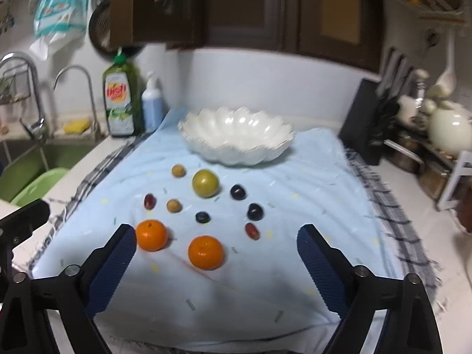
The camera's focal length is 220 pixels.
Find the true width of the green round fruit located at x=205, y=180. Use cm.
4.5 centimetres
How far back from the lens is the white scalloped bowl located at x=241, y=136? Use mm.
596 millimetres
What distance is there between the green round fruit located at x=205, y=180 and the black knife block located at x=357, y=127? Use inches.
18.3 inches
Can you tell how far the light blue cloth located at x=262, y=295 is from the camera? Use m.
0.206 metres
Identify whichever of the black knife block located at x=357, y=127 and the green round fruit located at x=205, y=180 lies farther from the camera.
the black knife block
